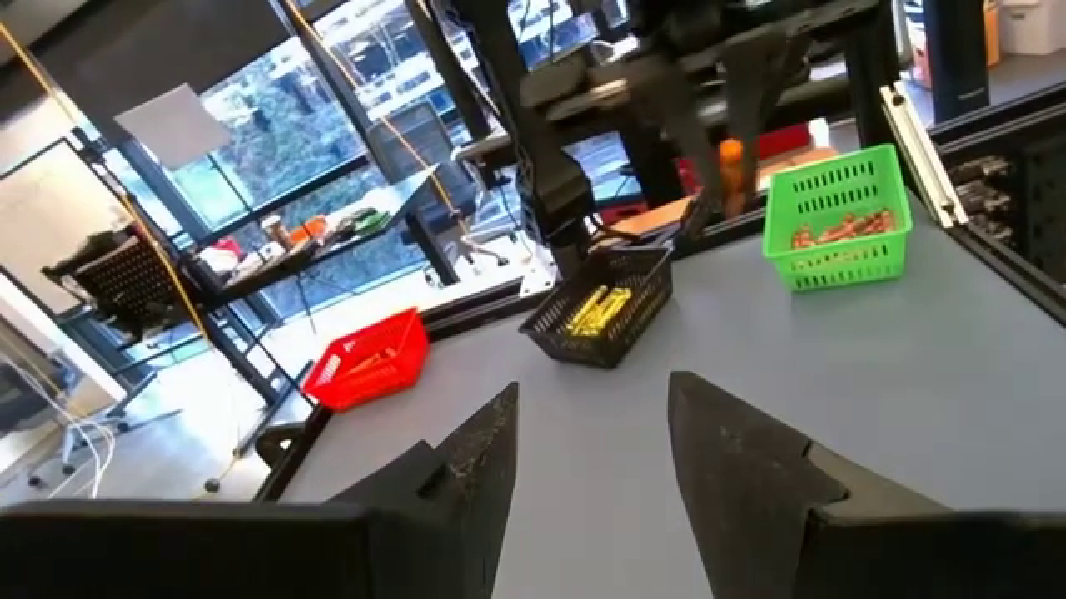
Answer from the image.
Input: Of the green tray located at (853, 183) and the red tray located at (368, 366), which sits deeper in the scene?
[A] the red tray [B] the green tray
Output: A
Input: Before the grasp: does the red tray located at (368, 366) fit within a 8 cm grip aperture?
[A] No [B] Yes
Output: A
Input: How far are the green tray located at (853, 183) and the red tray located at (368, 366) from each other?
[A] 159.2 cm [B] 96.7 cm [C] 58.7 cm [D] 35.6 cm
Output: C
